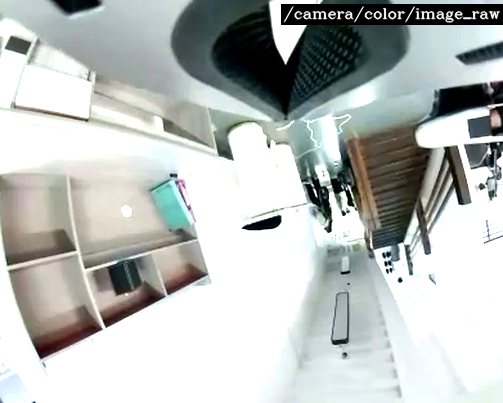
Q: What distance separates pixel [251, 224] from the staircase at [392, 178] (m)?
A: 2.87 meters.
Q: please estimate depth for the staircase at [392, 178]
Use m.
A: 2.82 meters.
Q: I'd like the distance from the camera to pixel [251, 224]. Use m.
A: 1.41 meters.
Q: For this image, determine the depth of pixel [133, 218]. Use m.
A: 0.93 meters.
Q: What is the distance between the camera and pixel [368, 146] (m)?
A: 2.43 meters.
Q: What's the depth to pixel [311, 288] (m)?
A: 3.09 meters.
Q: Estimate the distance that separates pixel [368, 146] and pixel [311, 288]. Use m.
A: 2.52 meters.
